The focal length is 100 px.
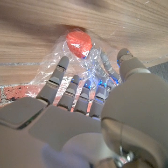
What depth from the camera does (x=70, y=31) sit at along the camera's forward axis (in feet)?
0.541

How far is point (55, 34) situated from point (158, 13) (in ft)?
0.579

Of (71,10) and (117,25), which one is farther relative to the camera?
(117,25)

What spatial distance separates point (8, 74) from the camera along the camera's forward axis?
341 millimetres

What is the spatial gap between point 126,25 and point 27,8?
0.512 ft

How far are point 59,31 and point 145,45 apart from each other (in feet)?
0.864

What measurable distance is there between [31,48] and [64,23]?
0.306 ft

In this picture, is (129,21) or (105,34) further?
(105,34)

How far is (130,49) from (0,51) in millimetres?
321

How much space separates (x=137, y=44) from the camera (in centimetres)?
28.1

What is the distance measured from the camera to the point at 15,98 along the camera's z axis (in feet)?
1.567

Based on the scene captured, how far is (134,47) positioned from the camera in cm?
30.6

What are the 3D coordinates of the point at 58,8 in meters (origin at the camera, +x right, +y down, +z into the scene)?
(-0.031, -0.085, 0.132)

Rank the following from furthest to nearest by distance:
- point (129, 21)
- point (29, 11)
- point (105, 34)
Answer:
point (105, 34) > point (129, 21) > point (29, 11)

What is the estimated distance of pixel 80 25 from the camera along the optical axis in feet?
0.544

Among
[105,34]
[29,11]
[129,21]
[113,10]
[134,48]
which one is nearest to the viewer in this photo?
[29,11]

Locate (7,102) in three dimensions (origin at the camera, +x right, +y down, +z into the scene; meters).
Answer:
(-0.333, 0.075, 0.464)

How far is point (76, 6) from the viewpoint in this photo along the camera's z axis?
133 millimetres

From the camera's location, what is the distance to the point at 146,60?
19.94 inches

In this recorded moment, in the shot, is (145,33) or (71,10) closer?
(71,10)

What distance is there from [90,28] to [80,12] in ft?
0.129

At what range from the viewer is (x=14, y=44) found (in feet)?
0.613

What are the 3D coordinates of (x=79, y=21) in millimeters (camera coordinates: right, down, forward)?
(-6, -87, 158)
